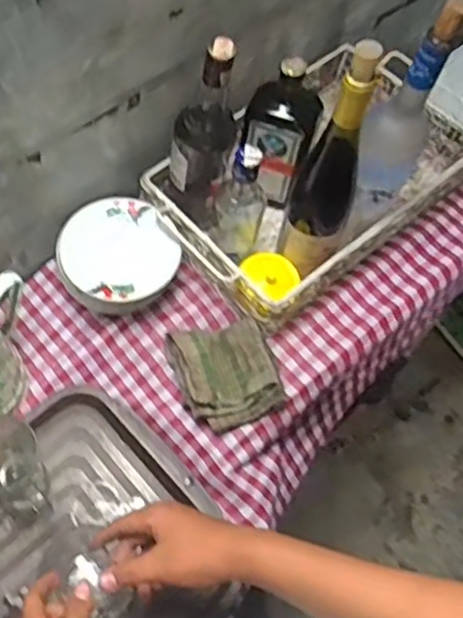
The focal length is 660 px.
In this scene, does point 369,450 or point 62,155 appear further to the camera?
point 369,450

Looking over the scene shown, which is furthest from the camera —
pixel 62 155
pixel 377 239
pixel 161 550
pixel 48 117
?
pixel 377 239

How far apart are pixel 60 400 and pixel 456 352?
115.4 cm

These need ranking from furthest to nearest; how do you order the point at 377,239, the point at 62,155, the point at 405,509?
the point at 405,509 > the point at 377,239 > the point at 62,155

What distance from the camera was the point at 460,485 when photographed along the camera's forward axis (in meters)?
1.675

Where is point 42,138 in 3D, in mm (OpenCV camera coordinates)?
(-212, -191, 709)

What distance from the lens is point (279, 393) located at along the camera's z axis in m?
0.815

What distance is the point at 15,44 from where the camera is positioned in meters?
0.580

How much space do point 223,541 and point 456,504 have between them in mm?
1192

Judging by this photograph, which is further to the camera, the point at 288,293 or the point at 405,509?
the point at 405,509

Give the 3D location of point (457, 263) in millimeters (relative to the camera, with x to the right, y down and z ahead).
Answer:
(300, -66, 971)

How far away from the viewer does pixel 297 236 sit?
85.6 centimetres

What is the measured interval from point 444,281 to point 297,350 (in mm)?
239

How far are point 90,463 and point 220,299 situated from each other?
26.5 centimetres

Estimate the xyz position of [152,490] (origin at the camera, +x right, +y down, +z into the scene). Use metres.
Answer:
(-0.096, 0.210, 0.793)

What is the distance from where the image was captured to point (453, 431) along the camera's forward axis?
174.3 cm

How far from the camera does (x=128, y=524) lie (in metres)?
0.633

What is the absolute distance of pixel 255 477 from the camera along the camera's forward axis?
817 mm

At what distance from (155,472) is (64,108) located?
434 mm

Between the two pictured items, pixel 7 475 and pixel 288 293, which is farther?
pixel 288 293

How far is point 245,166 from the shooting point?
0.738m

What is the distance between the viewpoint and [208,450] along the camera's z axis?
80.4 centimetres

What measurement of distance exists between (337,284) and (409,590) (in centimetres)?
46.7
